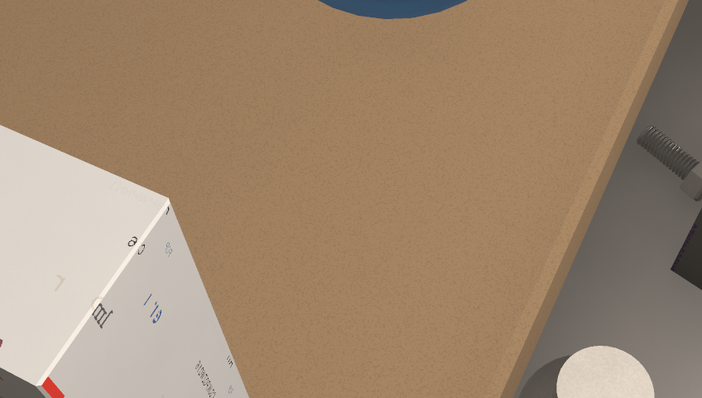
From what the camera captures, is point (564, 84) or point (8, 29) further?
point (8, 29)

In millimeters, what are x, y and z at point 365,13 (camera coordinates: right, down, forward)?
(7, -93, 486)

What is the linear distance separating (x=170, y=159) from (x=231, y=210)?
4.5cm

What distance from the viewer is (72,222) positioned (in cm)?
24.3

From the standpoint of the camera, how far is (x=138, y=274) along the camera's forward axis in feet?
0.802

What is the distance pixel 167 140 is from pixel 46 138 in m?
0.065

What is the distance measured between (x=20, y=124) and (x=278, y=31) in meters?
0.146

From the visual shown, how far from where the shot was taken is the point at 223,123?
0.502 meters

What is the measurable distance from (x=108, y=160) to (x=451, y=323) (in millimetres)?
195

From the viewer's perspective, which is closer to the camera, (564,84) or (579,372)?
(579,372)

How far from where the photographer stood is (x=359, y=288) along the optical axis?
0.452 meters

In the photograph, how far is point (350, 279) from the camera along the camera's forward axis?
45.4 centimetres

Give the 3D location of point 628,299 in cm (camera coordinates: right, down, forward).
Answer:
(12.7, 4.6, 44.2)

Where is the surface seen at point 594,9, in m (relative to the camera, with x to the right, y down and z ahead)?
(0.131, -0.102, 0.521)

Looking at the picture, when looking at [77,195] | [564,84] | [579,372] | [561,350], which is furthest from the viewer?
[564,84]

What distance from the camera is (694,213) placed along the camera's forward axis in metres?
0.461

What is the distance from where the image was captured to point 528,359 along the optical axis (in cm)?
42.3

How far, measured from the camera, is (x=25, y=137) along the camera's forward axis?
0.849 ft

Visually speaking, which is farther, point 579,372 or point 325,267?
point 325,267

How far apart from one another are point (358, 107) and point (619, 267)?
154 millimetres

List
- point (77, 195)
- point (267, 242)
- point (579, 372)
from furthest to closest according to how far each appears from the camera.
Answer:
point (267, 242) → point (579, 372) → point (77, 195)

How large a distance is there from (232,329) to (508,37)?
213mm

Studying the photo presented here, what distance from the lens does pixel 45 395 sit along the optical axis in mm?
226
